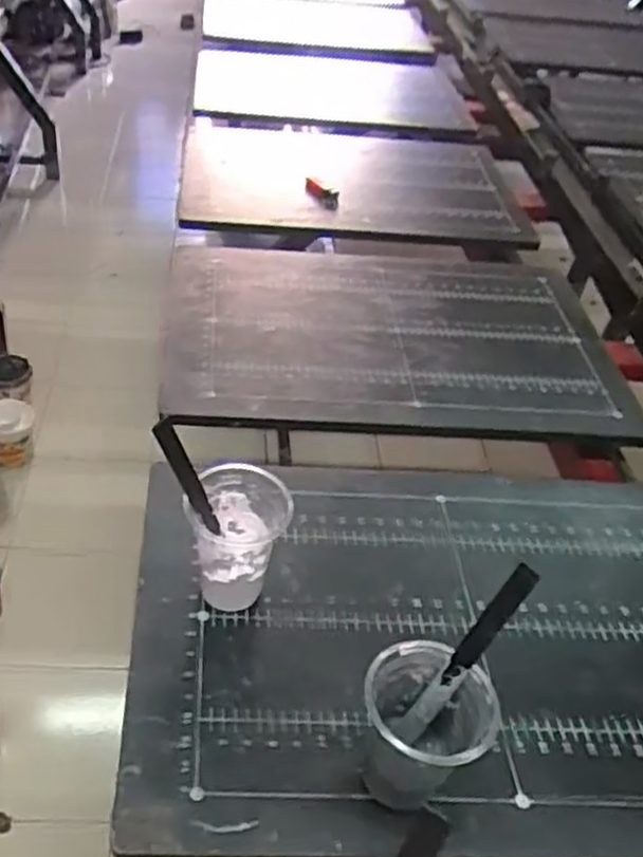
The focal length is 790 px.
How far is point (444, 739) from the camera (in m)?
0.529
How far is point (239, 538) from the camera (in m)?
0.658
